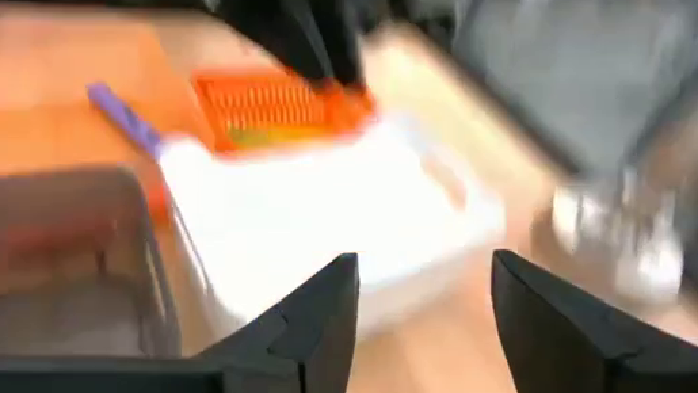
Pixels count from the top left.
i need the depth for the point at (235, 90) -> 0.394 m
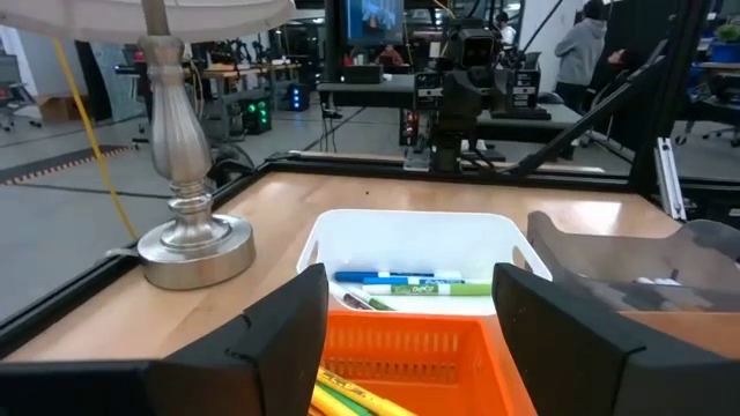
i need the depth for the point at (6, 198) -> 2.968 m
